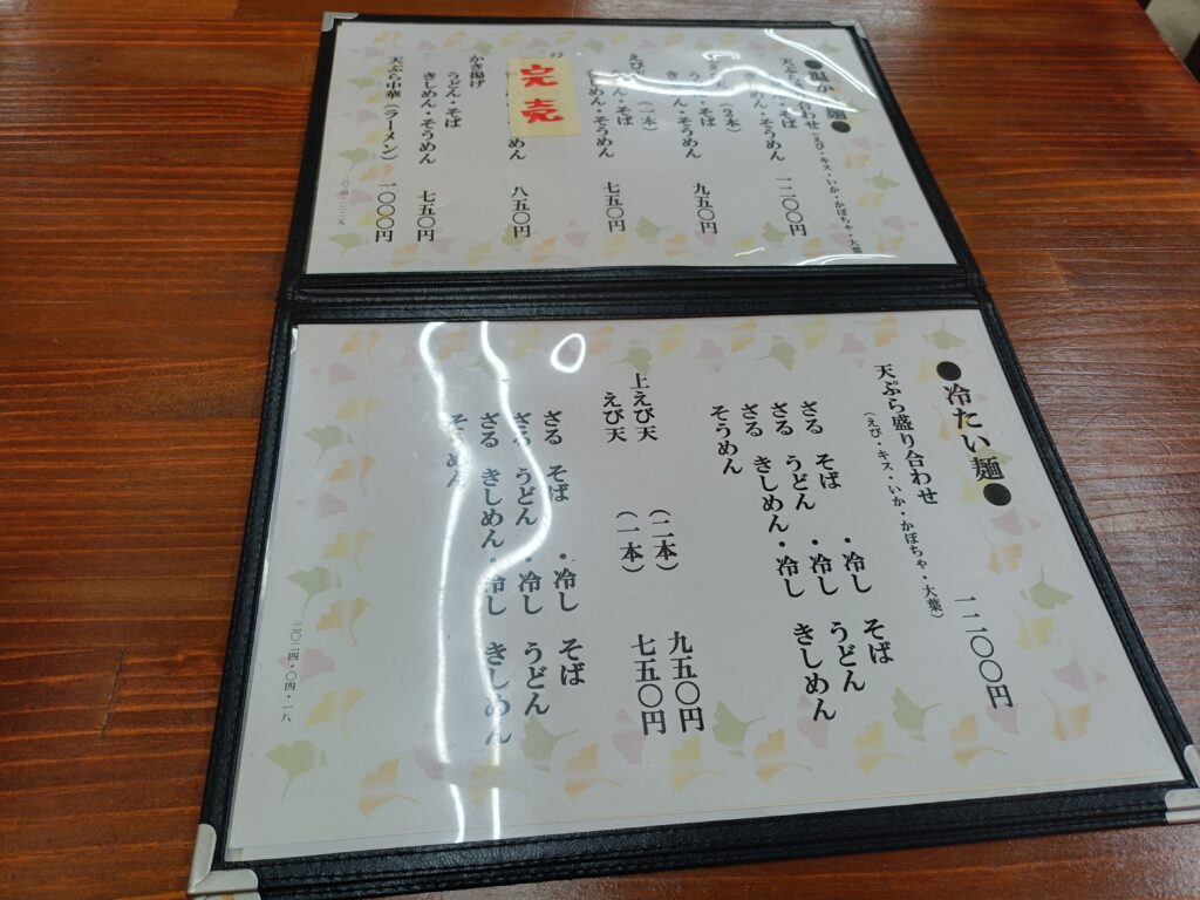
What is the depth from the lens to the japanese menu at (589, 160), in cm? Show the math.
Edge pixels: (320, 152), (900, 139)
True size across the line of sight ≈ 30.0 cm
Size in pixels = √((900 − 320)² + (152 − 139)²) = 580 px
Focal length ≈ 870 px
Depth = focal length × true size / size in pixels = 870 × 30.0 / 580 = 45.0 cm
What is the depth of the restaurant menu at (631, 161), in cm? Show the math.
Edge pixels: (319, 161), (905, 149)
True size across the line of sight ≈ 30.3 cm
Size in pixels = √((905 − 319)² + (161 − 149)²) = 586 px
Depth = focal length × true size / size in pixels = 870 × 30.3 / 586 = 45.0 cm
